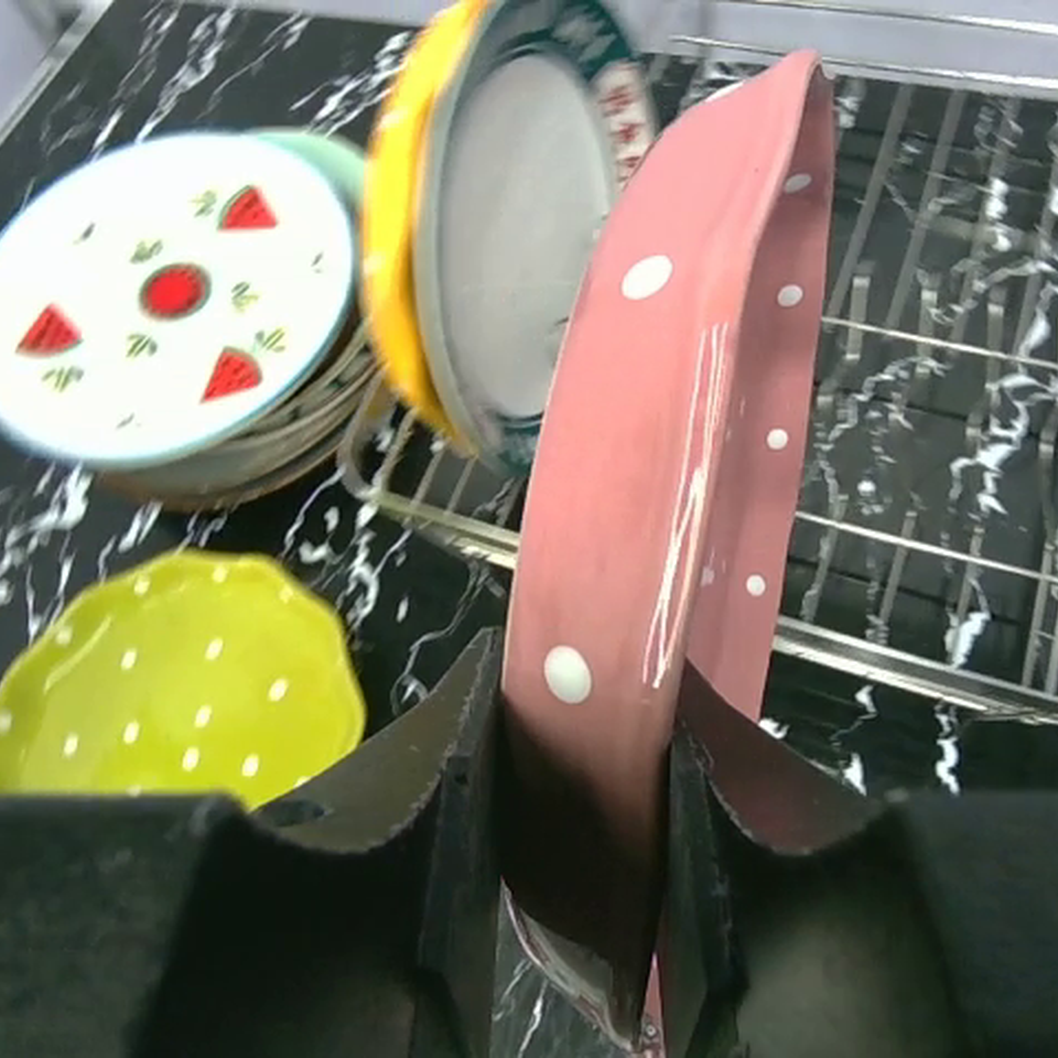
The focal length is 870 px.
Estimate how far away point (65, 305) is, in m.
0.453
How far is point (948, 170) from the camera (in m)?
0.496
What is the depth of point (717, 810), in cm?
7.4
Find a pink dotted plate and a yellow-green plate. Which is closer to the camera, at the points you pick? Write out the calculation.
Pink dotted plate: pixel (666, 483), depth ≈ 9.9 cm
Yellow-green plate: pixel (190, 673), depth ≈ 42.6 cm
Comparison: 9.9 < 42.6
Closer to the camera: pink dotted plate
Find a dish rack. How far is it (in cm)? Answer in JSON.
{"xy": [1003, 534], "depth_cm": 40.4}
